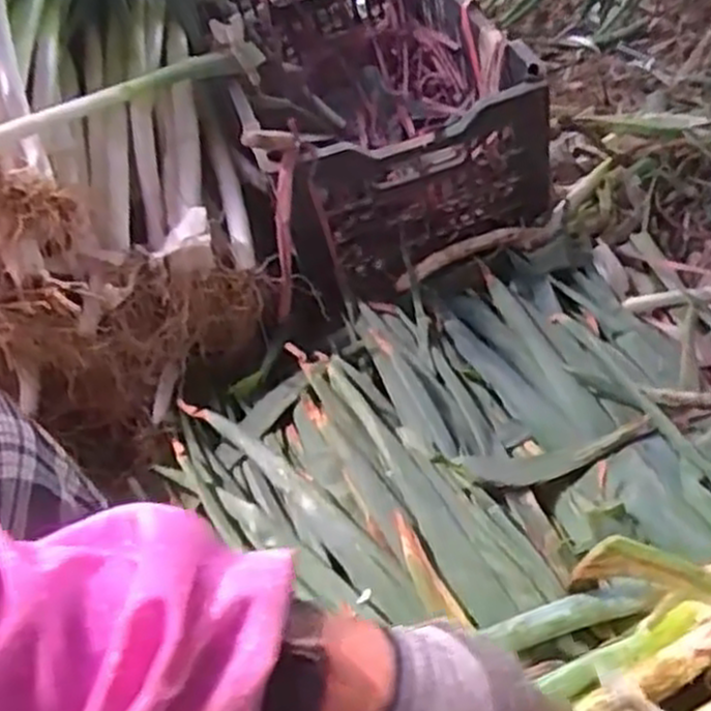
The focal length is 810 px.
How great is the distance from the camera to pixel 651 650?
1.930 feet

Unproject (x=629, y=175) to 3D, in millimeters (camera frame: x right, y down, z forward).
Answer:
(363, -239, 1030)

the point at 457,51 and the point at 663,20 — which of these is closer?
the point at 457,51

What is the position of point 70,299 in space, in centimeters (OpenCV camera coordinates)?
(-26.8, -5.5, 81.8)

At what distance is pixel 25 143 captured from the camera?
2.713ft

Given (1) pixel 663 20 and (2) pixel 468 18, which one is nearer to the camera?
(2) pixel 468 18

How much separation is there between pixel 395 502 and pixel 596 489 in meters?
0.195

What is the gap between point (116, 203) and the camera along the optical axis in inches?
36.01

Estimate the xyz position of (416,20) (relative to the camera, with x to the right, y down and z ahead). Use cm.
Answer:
(8.9, -48.9, 115.7)

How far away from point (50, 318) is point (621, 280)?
63.8 centimetres

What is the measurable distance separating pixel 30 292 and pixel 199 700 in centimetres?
56.1

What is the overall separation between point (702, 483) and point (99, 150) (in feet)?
2.291

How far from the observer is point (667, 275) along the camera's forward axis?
0.959 m

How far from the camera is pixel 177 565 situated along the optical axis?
0.353 m

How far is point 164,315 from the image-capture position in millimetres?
884

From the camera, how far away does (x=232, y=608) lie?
1.178 feet

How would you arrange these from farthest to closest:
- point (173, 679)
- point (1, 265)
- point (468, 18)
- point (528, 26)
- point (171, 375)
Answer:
1. point (528, 26)
2. point (468, 18)
3. point (171, 375)
4. point (1, 265)
5. point (173, 679)

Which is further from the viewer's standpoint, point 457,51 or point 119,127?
point 457,51

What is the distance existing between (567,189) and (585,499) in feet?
1.588

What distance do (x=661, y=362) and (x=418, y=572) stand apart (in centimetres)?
37.3

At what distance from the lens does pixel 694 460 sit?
0.755m

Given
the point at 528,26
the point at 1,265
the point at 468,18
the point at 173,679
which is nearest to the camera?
the point at 173,679

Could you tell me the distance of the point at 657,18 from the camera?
1.395 meters
